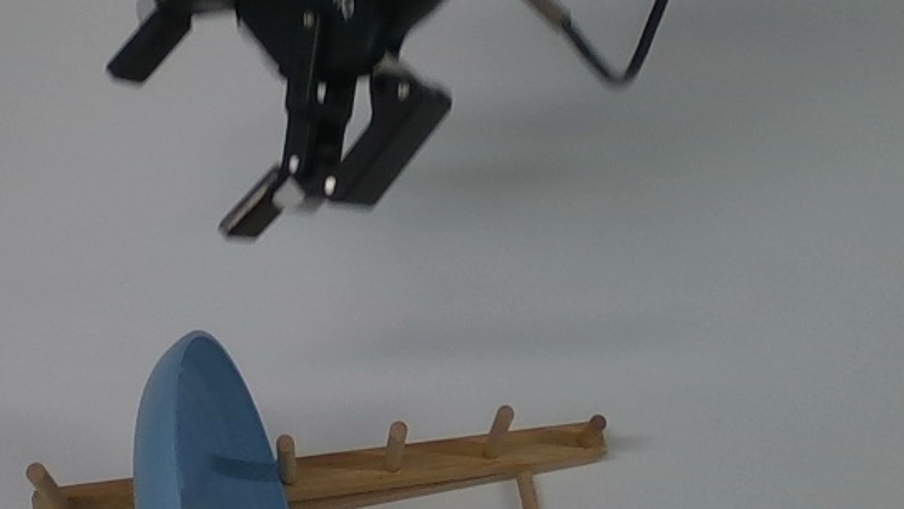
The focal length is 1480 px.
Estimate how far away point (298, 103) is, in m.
0.572
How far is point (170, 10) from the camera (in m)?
0.620
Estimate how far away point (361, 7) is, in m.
0.568
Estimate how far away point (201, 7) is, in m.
0.630
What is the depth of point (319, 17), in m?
0.568
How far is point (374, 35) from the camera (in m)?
0.565
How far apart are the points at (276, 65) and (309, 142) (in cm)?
3.7
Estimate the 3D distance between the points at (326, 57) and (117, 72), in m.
0.105
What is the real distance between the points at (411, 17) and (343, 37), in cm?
2.7
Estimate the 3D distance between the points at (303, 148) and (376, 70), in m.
0.042
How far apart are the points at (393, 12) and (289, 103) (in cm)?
5.4
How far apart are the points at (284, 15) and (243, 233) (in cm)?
8.8
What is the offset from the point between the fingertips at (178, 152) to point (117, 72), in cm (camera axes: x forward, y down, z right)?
0.7, -3.4, -2.7
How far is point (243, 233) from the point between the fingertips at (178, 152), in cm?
5.2
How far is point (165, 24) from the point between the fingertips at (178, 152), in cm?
5.4
